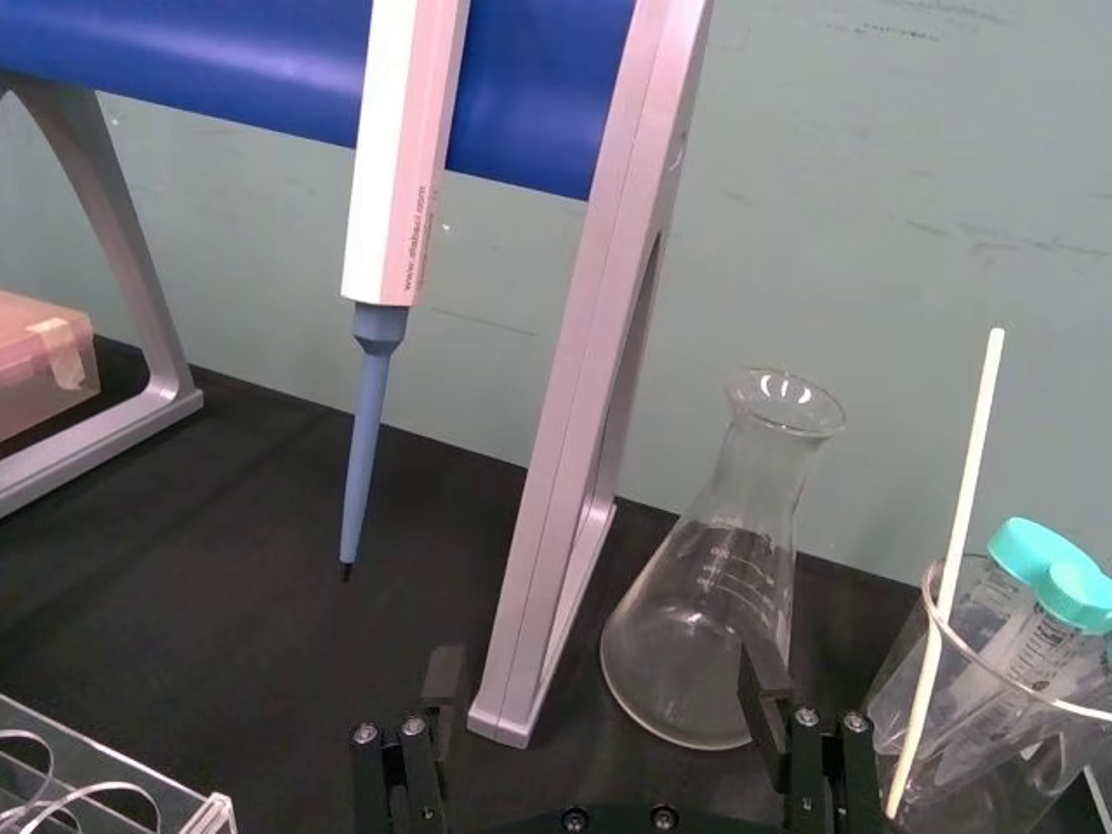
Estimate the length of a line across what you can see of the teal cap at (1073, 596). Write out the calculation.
True span ~ 2.2 cm
Endpoints: (1073, 563), (1073, 626)
Apparent span = 626 - 563 = 63 px
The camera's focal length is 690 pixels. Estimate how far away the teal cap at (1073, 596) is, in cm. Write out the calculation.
Depth = focal length * true span / apparent span = 690 * 2.2 / 63 = 24.1 cm
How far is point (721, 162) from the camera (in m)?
0.549
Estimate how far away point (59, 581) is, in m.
0.313
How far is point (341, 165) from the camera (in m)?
0.681
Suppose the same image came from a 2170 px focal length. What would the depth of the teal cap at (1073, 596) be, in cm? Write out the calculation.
Depth = focal length * true span / apparent span = 2170 * 2.2 / 63 = 75.8 cm
